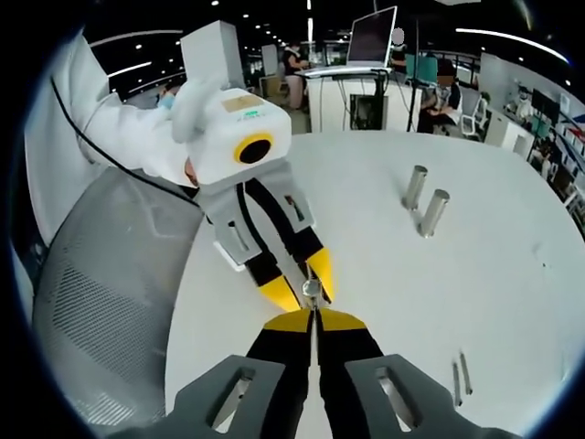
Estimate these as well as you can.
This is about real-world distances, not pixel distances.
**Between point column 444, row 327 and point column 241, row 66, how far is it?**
5646 millimeters

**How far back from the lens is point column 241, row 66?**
3557 millimeters

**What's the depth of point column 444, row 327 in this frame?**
136 millimeters

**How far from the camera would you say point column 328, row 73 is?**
418 millimeters

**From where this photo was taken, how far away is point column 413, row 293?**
170 millimeters

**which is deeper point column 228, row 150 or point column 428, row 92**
point column 428, row 92

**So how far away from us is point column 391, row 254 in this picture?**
206 millimeters

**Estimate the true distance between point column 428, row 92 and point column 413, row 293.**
2405 millimeters

